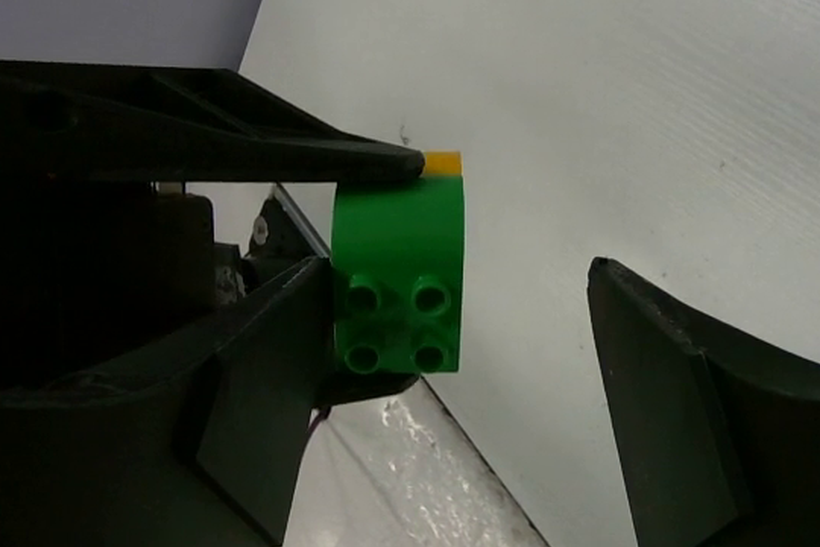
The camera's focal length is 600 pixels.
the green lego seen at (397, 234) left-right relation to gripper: left
